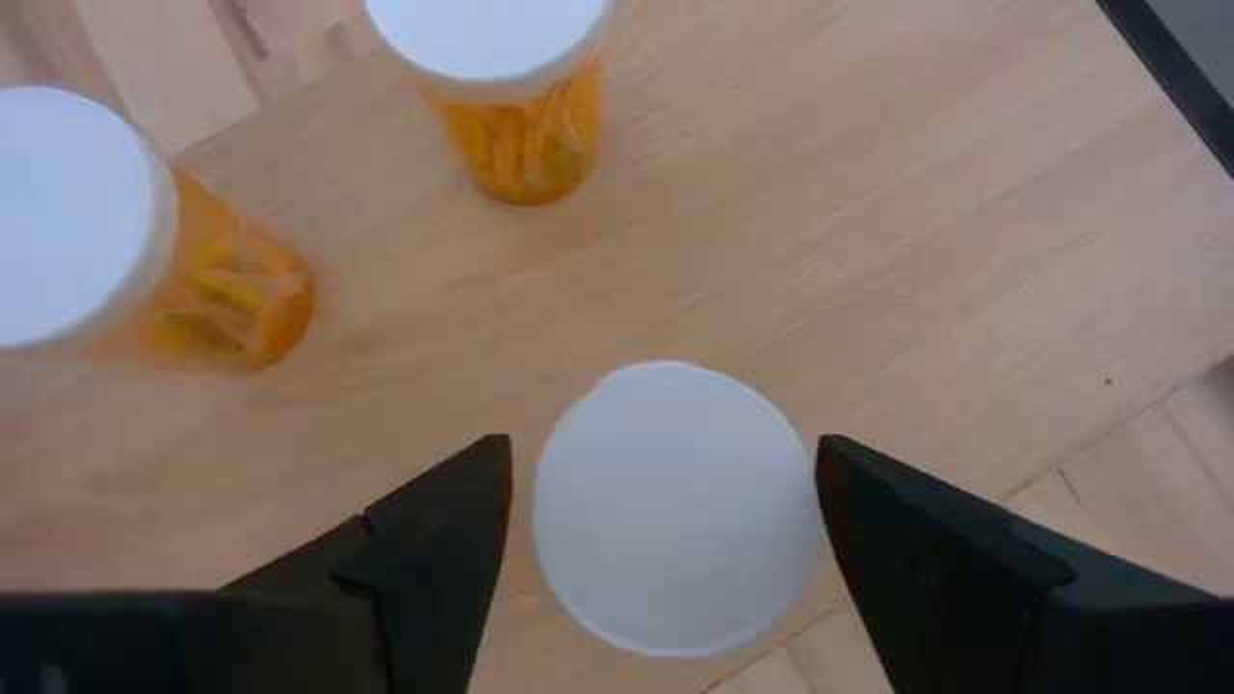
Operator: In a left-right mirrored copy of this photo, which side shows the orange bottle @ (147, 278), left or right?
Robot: Right.
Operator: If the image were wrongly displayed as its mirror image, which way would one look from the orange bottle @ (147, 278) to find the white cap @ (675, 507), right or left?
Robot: Left.
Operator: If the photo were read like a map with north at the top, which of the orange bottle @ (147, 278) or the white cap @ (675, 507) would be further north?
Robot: The orange bottle.
